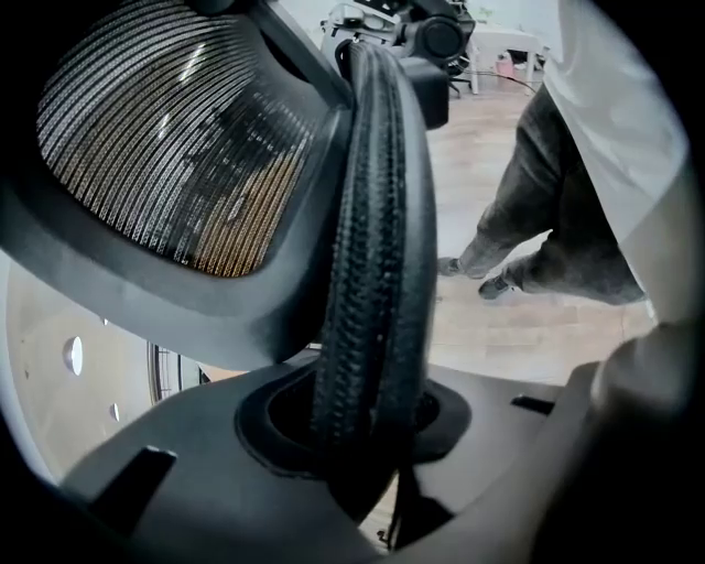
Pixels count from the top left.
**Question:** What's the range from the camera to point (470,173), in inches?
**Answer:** 37.5 inches.

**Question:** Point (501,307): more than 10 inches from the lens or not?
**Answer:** Yes.

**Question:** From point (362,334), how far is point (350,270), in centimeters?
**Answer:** 3.9 centimeters.

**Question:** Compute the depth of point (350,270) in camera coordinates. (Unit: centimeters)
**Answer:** 9.7 centimeters.

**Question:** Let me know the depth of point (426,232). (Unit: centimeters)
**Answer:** 9.6 centimeters.

